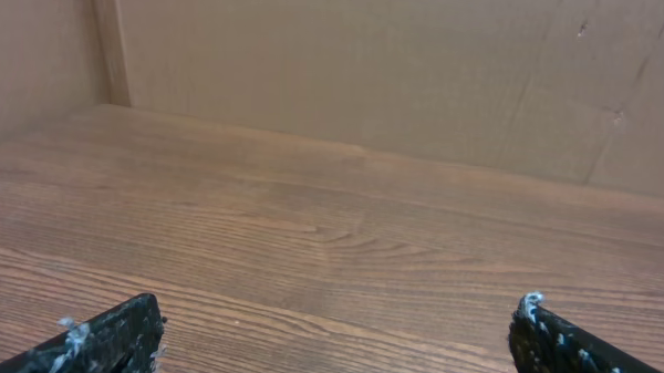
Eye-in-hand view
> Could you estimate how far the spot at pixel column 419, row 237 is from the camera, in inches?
16in
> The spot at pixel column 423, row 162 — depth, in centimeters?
59cm
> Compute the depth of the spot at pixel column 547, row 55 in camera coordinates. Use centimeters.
51cm
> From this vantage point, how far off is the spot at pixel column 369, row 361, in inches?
11in
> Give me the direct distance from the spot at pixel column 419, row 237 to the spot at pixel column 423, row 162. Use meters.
0.21m
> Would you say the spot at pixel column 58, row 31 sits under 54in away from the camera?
yes
